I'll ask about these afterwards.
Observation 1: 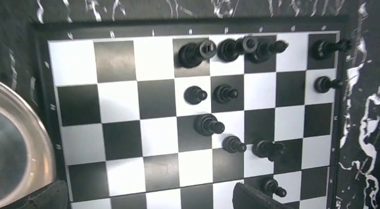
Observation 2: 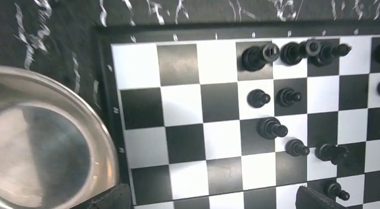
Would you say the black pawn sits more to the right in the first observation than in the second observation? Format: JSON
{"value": "no"}
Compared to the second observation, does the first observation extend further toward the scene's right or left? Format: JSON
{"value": "right"}
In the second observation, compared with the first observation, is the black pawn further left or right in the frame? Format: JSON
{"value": "right"}
